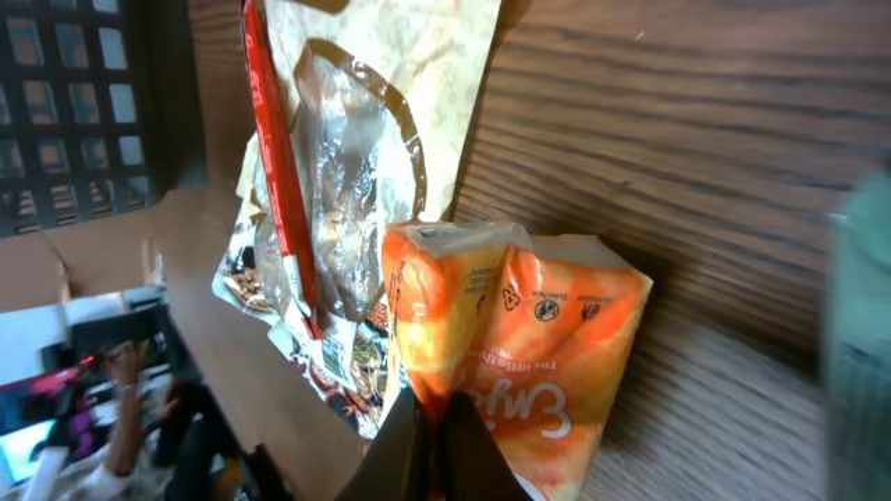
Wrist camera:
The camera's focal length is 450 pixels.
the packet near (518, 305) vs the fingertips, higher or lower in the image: Higher.
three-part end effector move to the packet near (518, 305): 1.5 centimetres to the right; 2.4 centimetres up; 0.4 centimetres forward.
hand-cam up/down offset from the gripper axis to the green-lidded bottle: 3.8 centimetres up.
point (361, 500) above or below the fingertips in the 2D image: Below.
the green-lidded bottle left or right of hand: Right.
